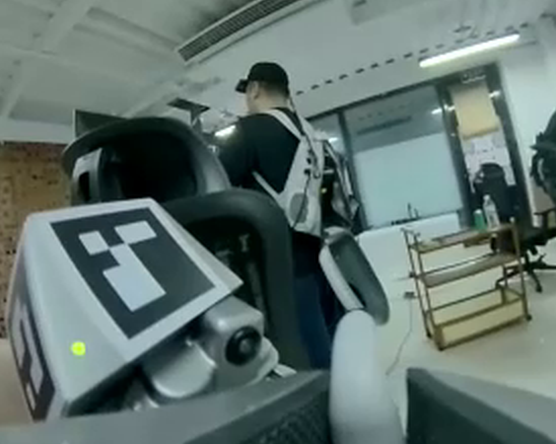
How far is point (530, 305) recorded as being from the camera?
65.14 inches

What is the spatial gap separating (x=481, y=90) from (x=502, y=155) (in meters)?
1.016

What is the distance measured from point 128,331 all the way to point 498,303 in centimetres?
224.7

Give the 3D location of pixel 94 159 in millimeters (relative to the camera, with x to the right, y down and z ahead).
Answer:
(-285, -91, 462)

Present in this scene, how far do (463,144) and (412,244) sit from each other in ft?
9.750

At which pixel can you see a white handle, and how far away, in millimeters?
[364, 436], 84 millimeters

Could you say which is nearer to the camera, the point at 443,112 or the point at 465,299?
the point at 465,299

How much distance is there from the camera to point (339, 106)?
4442mm

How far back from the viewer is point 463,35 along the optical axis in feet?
9.960

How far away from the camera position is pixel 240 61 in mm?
2926

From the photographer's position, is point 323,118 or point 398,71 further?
point 323,118

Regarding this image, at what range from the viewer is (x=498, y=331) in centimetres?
154.4

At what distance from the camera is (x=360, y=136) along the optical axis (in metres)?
4.485

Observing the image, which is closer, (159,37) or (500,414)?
(500,414)

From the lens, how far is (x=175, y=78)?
10.090 feet

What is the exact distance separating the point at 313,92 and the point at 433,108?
6.106 feet

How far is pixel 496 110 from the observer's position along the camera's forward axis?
341.9 centimetres

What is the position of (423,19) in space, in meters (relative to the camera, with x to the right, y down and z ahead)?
(1.482, -2.300, 2.733)
